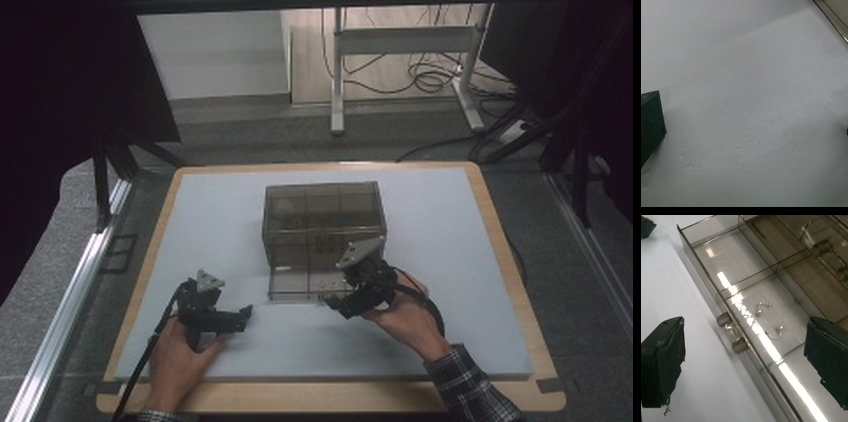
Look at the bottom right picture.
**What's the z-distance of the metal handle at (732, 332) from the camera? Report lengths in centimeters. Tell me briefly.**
Around 15.6 centimetres.

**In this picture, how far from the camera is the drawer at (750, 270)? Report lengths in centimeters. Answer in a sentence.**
The drawer at (750, 270) sits about 19.2 centimetres away.

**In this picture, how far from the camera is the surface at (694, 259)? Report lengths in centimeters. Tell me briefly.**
About 16.5 centimetres.

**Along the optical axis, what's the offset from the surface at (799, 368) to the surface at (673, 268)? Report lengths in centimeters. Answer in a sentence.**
The surface at (673, 268) is 2.8 centimetres farther back.

